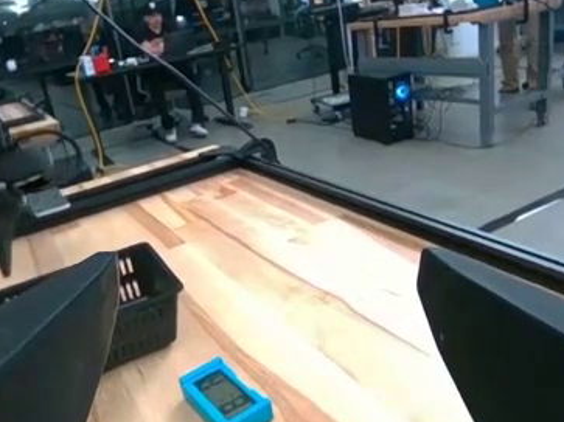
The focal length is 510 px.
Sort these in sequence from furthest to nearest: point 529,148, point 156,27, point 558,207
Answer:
1. point 156,27
2. point 529,148
3. point 558,207

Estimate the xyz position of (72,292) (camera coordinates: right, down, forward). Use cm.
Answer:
(-3.5, 1.4, 8.2)

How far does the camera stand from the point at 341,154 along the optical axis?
3670mm

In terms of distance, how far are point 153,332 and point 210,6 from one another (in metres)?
4.392

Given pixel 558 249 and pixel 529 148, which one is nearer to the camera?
pixel 558 249

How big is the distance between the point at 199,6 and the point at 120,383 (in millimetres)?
4304

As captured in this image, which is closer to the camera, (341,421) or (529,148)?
(341,421)

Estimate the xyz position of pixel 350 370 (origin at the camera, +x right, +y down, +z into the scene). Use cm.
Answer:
(4.8, 11.3, 37.0)

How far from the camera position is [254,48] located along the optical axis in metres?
4.560

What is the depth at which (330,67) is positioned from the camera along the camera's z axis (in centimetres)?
456.0

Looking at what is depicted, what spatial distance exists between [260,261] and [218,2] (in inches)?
168.56

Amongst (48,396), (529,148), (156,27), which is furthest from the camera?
(156,27)

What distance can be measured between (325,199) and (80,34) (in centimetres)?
399.1

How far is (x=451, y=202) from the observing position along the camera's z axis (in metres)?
2.682

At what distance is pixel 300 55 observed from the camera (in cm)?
473.6

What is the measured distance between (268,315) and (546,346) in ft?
1.241

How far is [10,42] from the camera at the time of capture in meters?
3.818

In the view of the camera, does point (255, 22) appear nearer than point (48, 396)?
No

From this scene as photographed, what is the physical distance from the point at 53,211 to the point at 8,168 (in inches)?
11.91

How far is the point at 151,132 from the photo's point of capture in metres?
4.464

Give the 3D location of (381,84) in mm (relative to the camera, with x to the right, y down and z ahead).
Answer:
(668, -861, 3490)

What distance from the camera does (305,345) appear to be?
401 mm

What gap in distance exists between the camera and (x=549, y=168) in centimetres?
291.9
